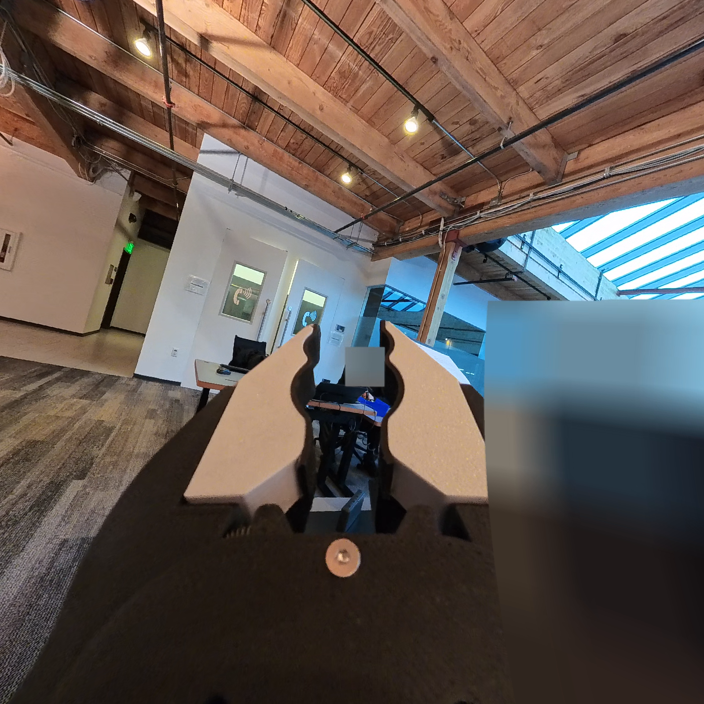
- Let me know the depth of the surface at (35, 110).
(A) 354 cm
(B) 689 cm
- (A)
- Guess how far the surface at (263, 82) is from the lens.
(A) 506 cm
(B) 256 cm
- (B)
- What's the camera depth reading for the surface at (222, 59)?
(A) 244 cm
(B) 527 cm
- (A)
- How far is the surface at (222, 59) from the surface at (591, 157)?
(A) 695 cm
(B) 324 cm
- (B)
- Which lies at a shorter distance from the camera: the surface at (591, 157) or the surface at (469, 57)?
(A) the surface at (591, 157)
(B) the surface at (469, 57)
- (B)
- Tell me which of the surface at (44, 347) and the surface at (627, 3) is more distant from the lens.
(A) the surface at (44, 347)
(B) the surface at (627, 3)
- (A)
